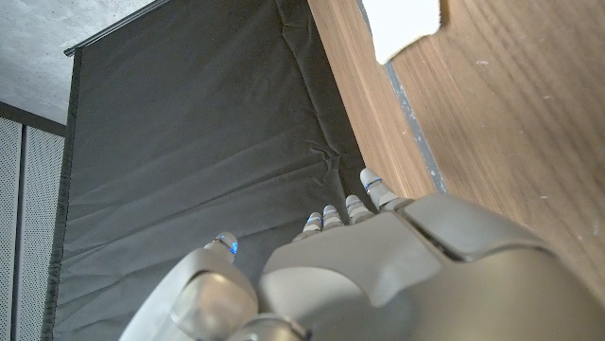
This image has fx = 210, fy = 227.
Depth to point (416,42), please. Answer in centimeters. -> 19.6 cm or so.
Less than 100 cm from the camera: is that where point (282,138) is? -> yes
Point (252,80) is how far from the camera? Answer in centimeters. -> Looks like 57.1 cm.
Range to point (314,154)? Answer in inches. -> It's about 19.1 in away.
